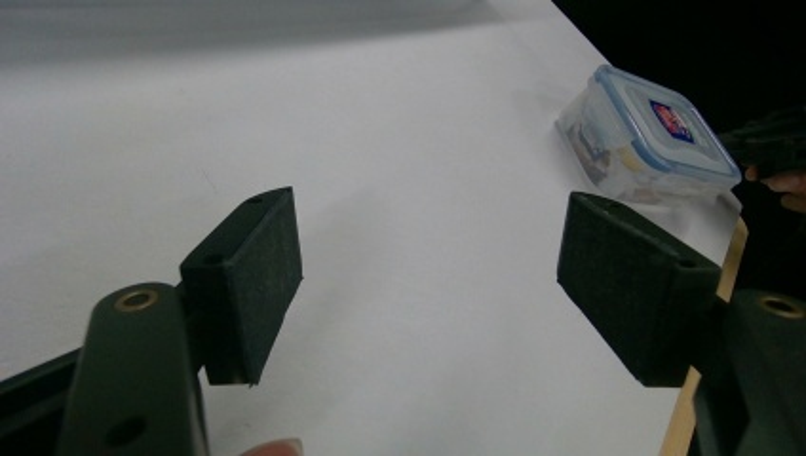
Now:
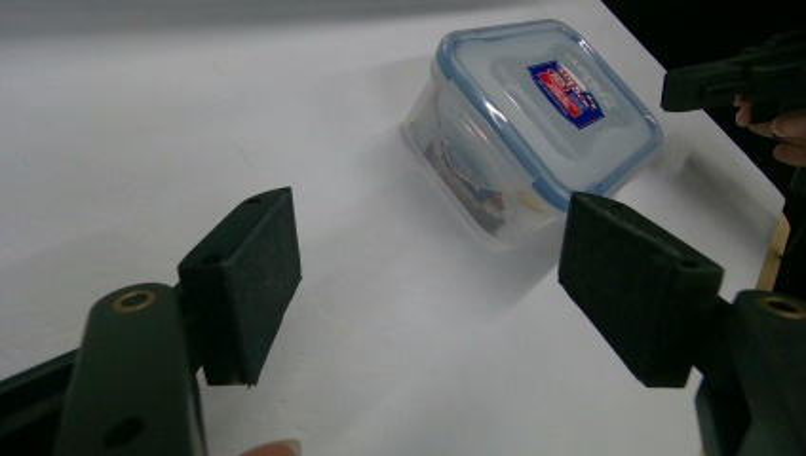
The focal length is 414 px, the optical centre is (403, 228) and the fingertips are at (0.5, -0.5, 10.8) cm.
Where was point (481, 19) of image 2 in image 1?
[448, 41]
